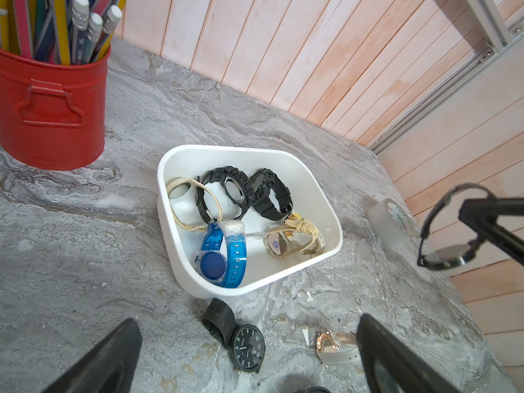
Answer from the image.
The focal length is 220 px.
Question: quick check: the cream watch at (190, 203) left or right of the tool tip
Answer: For the cream watch at (190, 203), it's left.

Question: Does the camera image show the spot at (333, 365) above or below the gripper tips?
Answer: The spot at (333, 365) appears below the gripper tips in the camera image.

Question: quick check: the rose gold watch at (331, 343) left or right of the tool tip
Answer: For the rose gold watch at (331, 343), it's right.

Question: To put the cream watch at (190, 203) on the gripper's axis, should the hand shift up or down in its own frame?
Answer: Move the gripper down.

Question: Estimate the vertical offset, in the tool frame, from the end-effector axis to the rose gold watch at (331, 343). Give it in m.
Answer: Shift 0.190 meters down.

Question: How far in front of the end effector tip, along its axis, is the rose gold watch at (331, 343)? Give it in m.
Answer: Around 0.112 meters to go.

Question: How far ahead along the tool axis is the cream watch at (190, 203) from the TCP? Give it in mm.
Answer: 192 millimeters.

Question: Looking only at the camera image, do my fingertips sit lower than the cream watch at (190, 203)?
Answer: Yes.

